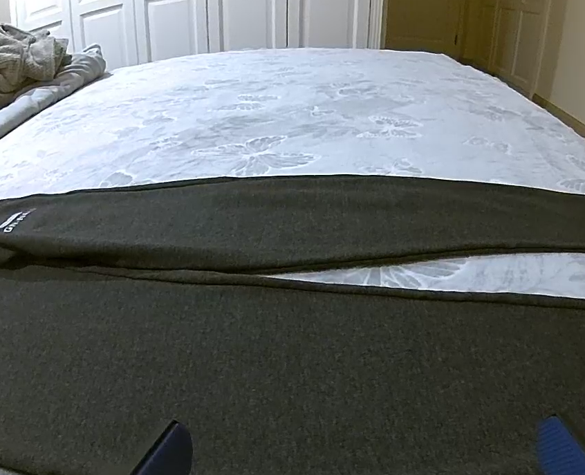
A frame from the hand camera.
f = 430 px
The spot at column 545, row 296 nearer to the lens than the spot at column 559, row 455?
No.

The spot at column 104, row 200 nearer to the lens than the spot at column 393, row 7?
Yes.

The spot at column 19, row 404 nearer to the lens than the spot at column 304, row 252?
Yes.

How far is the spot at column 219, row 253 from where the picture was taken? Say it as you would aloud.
Thirty-two centimetres.

